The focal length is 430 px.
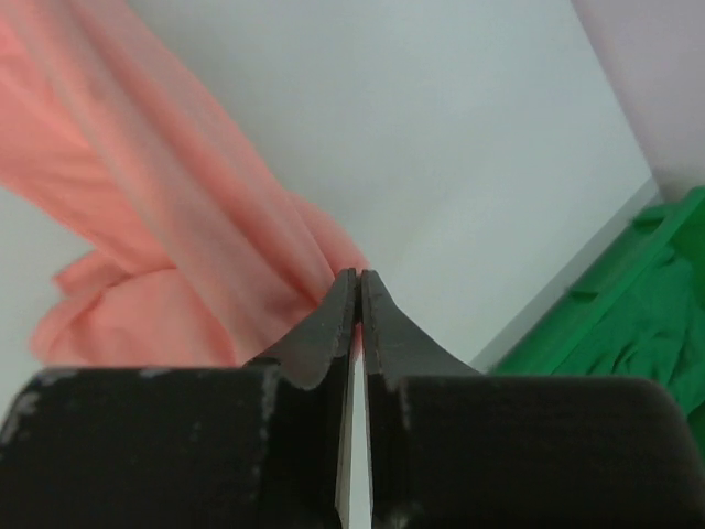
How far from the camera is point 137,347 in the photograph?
27.9 centimetres

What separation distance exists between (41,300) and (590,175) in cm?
50.4

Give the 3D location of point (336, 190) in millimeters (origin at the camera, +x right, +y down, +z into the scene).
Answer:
(-17, -63, 353)

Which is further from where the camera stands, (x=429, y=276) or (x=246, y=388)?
(x=429, y=276)

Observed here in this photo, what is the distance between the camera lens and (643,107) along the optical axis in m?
0.44

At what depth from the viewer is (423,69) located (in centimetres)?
39.0

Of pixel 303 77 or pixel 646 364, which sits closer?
pixel 303 77

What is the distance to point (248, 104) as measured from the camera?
13.00 inches

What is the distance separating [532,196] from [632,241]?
12.2 cm

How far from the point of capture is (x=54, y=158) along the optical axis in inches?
10.71

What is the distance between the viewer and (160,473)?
0.04 meters

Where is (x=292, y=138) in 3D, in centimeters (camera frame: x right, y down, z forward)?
(-5.2, -10.3, 34.1)

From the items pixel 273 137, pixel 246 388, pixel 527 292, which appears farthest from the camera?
pixel 527 292

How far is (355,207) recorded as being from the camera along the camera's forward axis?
35.8 cm

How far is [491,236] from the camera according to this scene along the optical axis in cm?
40.8

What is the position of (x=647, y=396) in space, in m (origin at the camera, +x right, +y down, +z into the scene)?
(0.025, 0.011, 0.037)

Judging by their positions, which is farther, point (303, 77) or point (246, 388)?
point (303, 77)

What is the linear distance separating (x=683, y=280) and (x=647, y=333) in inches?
3.03

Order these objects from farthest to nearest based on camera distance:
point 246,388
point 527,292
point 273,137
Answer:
point 527,292 > point 273,137 > point 246,388

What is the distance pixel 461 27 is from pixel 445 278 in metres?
0.24

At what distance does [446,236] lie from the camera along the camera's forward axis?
1.277 ft

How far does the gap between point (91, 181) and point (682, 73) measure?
50.9 centimetres

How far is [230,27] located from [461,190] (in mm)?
234
